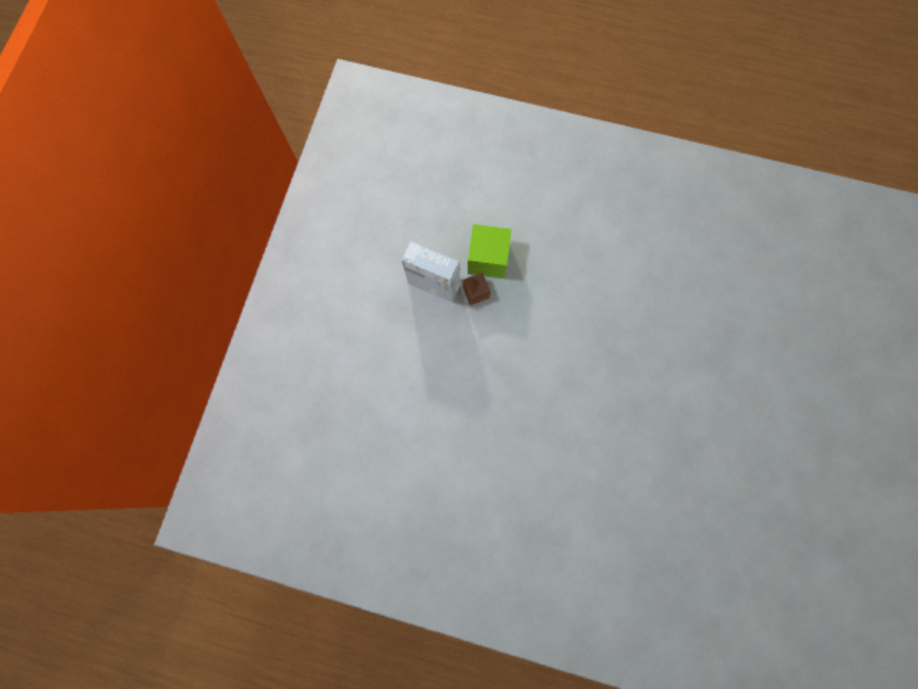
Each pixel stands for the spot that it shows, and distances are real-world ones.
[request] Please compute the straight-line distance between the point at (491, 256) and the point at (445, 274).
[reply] 0.084 m
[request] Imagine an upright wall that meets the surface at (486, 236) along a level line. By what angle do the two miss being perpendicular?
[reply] 0°
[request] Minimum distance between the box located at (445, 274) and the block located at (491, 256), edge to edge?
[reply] 0.020 m
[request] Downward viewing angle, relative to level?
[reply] 76°
